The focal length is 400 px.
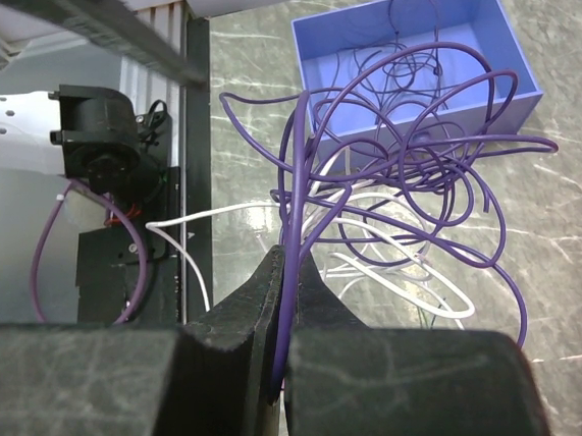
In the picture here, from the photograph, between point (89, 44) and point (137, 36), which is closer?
point (137, 36)

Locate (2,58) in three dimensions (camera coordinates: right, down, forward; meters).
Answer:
(-0.450, -0.249, 0.626)

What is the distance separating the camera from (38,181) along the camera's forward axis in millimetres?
536

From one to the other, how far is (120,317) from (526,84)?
1.599 feet

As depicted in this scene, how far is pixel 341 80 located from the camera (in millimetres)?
496

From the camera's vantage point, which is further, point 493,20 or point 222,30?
point 222,30

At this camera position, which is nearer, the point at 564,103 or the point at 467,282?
the point at 467,282

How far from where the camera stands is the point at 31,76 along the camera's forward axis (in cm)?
60.9

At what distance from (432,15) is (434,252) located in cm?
28.8

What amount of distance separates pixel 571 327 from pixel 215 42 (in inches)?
21.62

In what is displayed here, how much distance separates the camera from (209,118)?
52.6 centimetres

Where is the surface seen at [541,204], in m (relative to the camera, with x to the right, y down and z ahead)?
(0.262, -0.014, 0.406)

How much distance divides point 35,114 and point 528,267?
0.481 m

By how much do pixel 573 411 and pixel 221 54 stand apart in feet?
1.861

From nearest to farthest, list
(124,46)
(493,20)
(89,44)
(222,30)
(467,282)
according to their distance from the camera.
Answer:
(124,46), (467,282), (493,20), (222,30), (89,44)

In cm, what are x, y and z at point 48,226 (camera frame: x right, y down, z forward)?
(-29.9, 1.0, 50.2)

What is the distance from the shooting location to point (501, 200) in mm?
416

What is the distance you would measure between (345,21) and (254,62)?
0.138 meters

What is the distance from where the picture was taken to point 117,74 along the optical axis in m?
0.577

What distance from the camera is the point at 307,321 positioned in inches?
3.17

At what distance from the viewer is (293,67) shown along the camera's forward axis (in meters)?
0.524

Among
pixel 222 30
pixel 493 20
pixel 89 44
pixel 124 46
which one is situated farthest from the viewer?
pixel 89 44

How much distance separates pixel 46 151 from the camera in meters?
0.355
